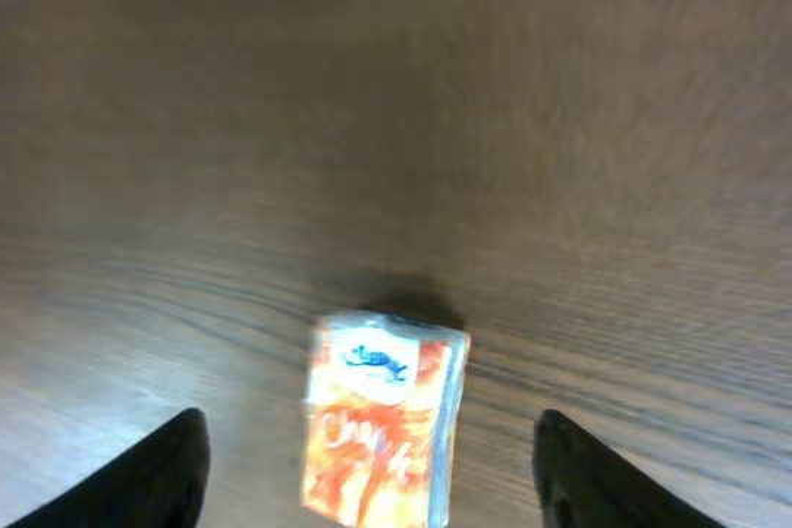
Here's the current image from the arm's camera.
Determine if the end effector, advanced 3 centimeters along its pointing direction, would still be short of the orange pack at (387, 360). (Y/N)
Y
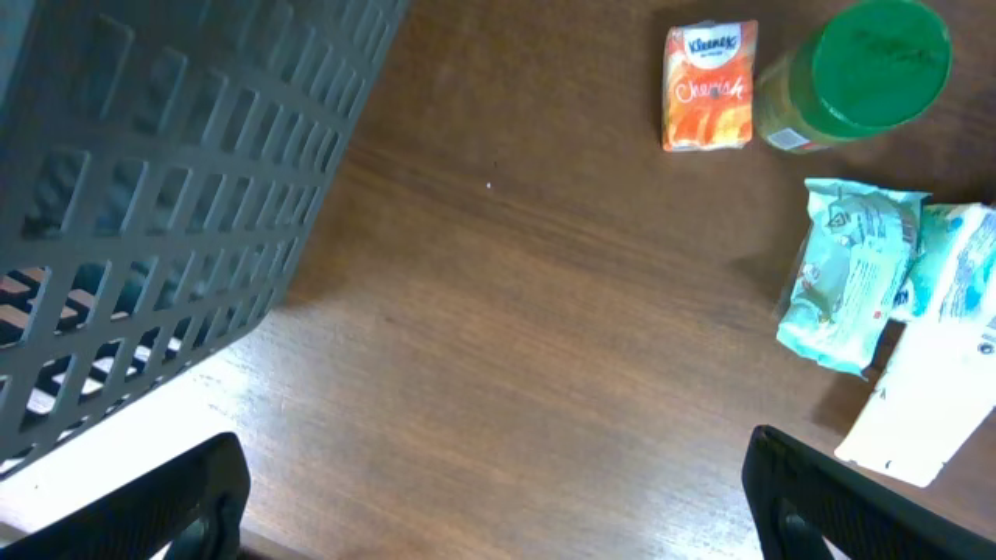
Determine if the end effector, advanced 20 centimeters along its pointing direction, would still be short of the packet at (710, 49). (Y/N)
Y
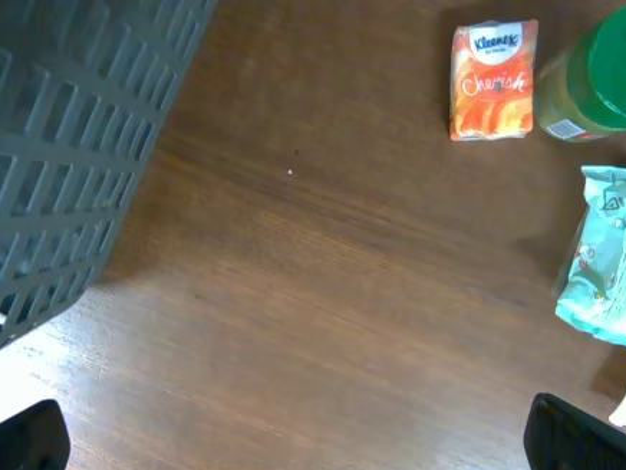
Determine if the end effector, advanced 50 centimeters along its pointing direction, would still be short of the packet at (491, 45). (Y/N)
N
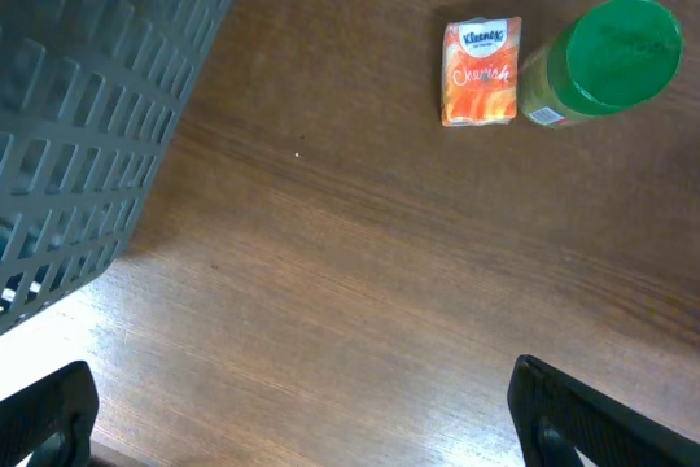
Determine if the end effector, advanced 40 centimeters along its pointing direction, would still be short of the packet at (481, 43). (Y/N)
N
